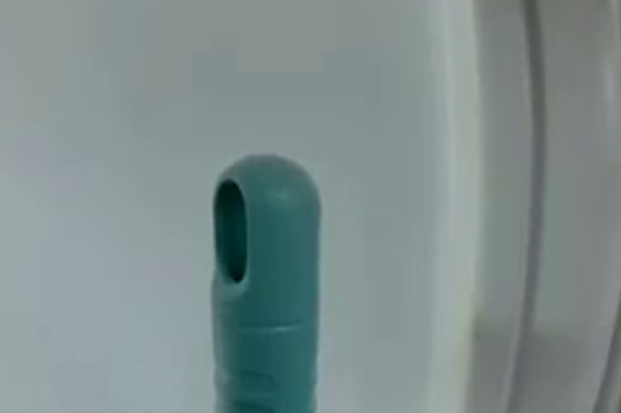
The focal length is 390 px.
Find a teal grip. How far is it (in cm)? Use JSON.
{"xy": [266, 206], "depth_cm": 7.8}
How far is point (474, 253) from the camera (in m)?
0.151
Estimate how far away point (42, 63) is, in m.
0.199
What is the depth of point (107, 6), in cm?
18.1
